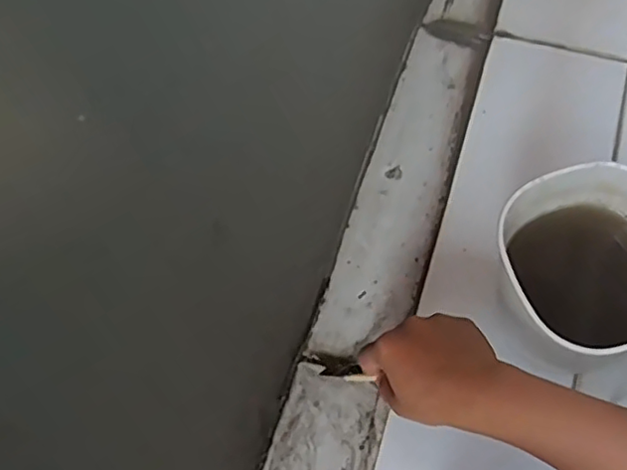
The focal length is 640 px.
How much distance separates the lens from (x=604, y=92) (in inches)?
25.36

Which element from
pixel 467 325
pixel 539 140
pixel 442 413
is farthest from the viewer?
pixel 539 140

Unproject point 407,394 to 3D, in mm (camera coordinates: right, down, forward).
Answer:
(63, 108, 421)

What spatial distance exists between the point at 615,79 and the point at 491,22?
0.15 meters

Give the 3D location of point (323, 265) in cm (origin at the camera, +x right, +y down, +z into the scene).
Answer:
(1.0, 2.9, 59.8)

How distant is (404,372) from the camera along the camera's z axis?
42.3cm

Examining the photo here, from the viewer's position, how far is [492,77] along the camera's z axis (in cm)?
66.2

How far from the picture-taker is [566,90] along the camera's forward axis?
650 millimetres

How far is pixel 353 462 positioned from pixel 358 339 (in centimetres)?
11.0

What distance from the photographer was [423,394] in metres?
0.41

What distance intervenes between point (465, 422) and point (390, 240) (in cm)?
25.2

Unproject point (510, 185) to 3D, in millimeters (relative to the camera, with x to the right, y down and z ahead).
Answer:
(190, -49, 608)

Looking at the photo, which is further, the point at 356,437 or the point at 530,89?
the point at 530,89

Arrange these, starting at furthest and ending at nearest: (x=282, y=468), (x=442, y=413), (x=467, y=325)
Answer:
(x=282, y=468) → (x=467, y=325) → (x=442, y=413)

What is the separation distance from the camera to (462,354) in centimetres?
41.3

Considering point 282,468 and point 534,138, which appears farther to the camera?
point 534,138

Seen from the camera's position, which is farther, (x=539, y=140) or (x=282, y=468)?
(x=539, y=140)

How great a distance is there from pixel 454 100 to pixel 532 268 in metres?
0.21

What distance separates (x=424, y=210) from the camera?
0.62 metres

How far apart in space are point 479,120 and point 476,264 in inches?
6.36

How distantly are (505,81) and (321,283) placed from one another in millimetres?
284

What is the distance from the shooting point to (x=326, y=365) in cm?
56.3

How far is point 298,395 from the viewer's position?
1.817ft
